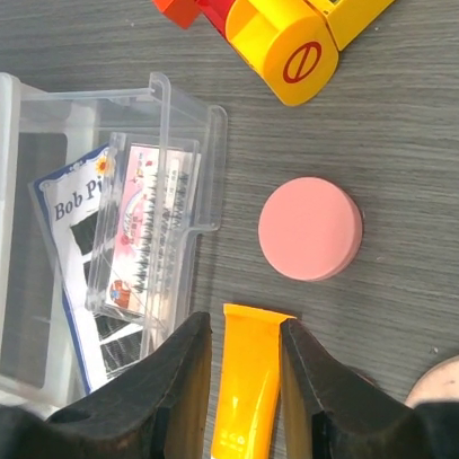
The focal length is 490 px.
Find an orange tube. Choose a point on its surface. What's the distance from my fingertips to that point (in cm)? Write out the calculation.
Where the fingertips would meet: pixel (242, 329), depth ≈ 14.9 cm
Orange tube: pixel (253, 336), depth ≈ 27.9 cm
Ahead = object depth − fingertip depth = 27.9 − 14.9 = 13.0 cm
Right of the fingertips ≈ 0.4 cm
Down from the fingertips ≈ 2.0 cm
Distance = √(ahead² + right² + down²) = √(13.0² + 0.4² + 2.0²) = 13.2 cm
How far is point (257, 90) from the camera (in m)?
0.291
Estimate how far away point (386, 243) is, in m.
0.255
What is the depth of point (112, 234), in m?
0.325
